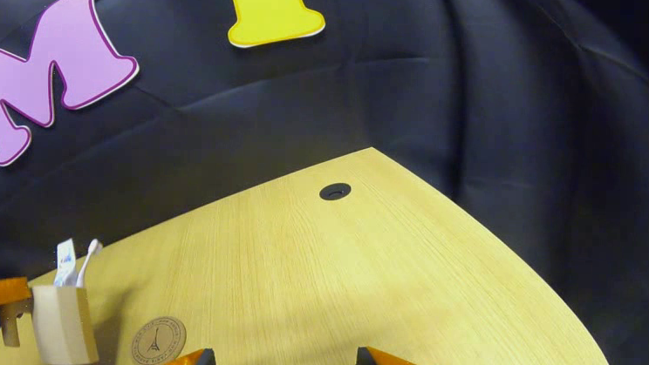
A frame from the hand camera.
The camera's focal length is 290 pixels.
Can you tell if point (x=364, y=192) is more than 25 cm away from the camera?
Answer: Yes
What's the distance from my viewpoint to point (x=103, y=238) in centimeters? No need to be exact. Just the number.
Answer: 50
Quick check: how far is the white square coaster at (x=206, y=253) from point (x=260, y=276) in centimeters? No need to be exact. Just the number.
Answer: Not in the image
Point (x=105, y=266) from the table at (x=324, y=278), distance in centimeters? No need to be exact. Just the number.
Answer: 48
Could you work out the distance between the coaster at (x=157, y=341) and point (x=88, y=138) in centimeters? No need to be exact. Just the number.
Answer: 42
